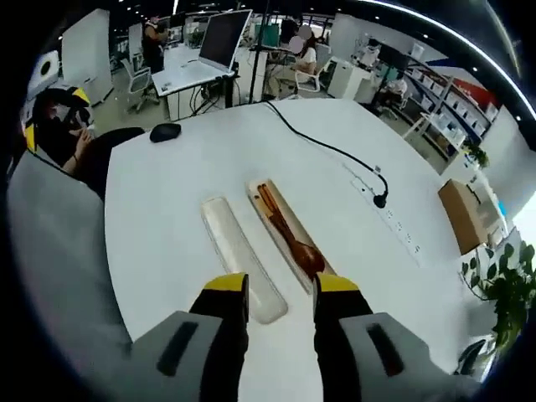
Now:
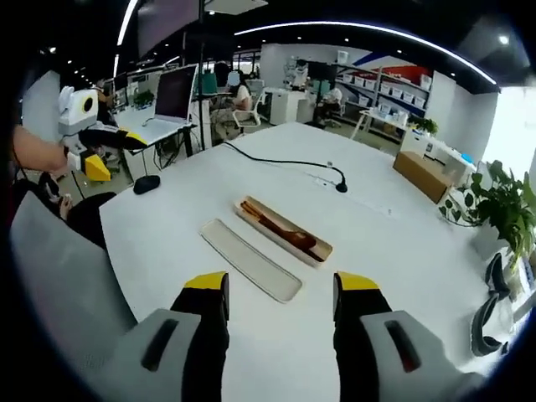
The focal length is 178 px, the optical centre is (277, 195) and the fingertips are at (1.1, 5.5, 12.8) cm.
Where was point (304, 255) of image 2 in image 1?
[304, 277]
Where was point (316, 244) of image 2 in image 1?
[324, 271]
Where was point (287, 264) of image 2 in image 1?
[281, 280]
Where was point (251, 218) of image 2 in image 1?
[262, 209]
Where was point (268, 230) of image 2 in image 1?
[276, 232]
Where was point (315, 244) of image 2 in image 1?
[323, 269]
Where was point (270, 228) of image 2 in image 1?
[279, 230]
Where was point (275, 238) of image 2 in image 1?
[280, 244]
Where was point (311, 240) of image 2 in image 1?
[320, 263]
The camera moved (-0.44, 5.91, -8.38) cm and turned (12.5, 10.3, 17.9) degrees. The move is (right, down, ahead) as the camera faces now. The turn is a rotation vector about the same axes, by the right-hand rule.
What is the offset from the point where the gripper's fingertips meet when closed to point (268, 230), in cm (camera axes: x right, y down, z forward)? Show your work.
Same point in image 1: (276, 232)
Lens distortion: small
Without the rotation = (276, 232) rotated by (-12.5, -10.3, -17.9) degrees = (262, 279)
Shift in y = 279 − 230 = 49 px
Pixels from centre = 279 − 195 = 84 px
Depth = (focal length × move down − pixels from centre × move ahead) ÷ shift = (178 × 5.91 − 84 × (-8.38)) ÷ 49 = (1051.98 − (-703.92)) ÷ 49 = 1755.9 ÷ 49 = 35.8 cm
Right of the camera ≈ -1.9 cm
Down from the camera ≈ 7.2 cm
Offset = (right, down, depth) − fingertips = (-1.9, 7.2, 35.8) − (1.1, 5.5, 12.8) = (-3.0, 1.7, 23.0) cm
Between the fingers? no
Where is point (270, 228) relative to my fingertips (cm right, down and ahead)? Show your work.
Same point in image 1: (279, 230)
Lens distortion: small
Without the rotation = (279, 230) rotated by (-12.5, -10.3, -17.9) degrees = (264, 275)
Shift in y = 275 − 228 = 47 px
Pixels from centre = 275 − 195 = 80 px
Depth = (focal length × move down − pixels from centre × move ahead) ÷ shift = (178 × 5.91 − 80 × (-8.38)) ÷ 47 = (1051.98 − (-670.4)) ÷ 47 = 1722.38 ÷ 47 = 36.6 cm
Right of the camera ≈ -1.6 cm
Down from the camera ≈ 6.8 cm
Offset = (right, down, depth) − fingertips = (-1.6, 6.8, 36.6) − (1.1, 5.5, 12.8) = (-2.7, 1.3, 23.8) cm
Between the fingers? no
